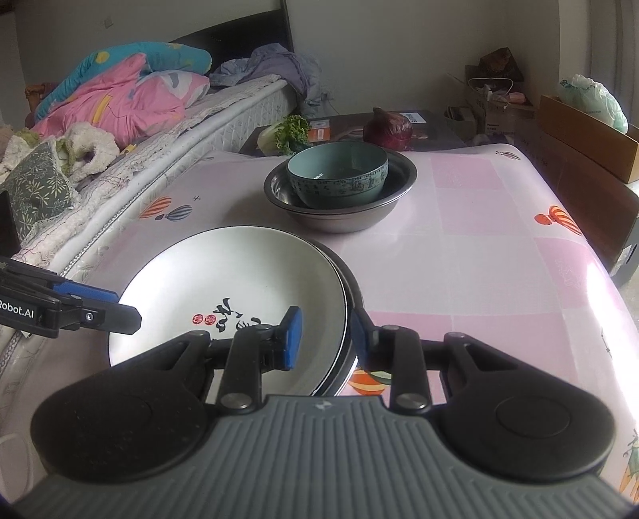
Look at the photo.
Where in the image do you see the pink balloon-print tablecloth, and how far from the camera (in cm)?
(479, 260), 26 centimetres
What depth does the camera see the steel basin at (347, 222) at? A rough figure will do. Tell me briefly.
Close to 29 centimetres.
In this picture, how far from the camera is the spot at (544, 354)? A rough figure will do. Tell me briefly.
Approximately 17 centimetres.
